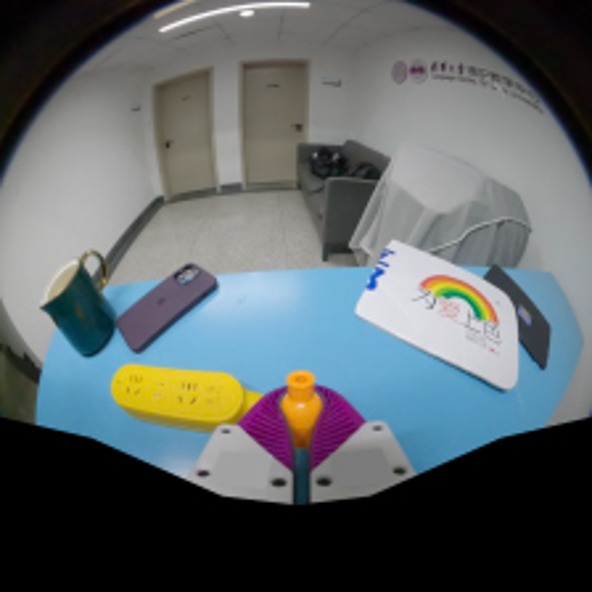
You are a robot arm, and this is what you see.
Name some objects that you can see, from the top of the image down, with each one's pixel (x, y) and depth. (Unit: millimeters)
1. black bag: [326, 162], 2156 mm
2. black bag: [366, 170], 1758 mm
3. white covered furniture: [434, 202], 598 mm
4. gray sofa: [336, 207], 1510 mm
5. purple smartphone: [186, 286], 313 mm
6. white rainbow print bag: [445, 310], 293 mm
7. yellow power strip: [199, 400], 181 mm

